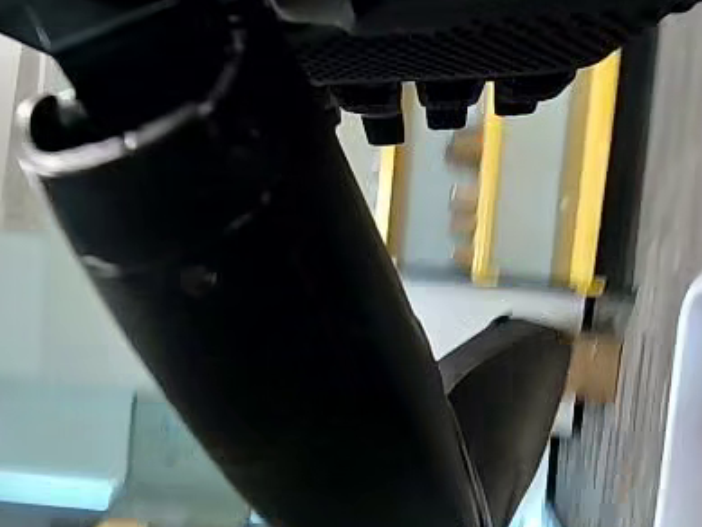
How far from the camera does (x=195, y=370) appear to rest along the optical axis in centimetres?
7.3

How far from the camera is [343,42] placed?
71mm

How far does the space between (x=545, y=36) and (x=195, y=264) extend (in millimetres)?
52

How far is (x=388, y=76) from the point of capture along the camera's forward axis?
0.279ft

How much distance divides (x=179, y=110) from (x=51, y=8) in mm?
14

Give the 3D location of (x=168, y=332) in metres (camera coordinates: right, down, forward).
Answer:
(-0.023, 0.009, 0.070)

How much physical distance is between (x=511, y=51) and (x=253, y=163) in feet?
0.129

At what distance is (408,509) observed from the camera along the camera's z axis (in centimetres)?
9.4

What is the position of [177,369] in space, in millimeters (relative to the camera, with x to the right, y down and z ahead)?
(-23, 14, 74)

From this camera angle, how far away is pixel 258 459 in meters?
0.083

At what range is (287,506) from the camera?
88 mm

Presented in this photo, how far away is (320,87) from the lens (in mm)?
92

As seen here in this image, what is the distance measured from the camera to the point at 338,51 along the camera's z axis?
0.074 meters

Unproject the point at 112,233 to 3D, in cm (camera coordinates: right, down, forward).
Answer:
(-2.6, -0.3, 6.3)

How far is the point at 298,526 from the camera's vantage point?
0.091 m

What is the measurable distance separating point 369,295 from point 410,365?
16 mm
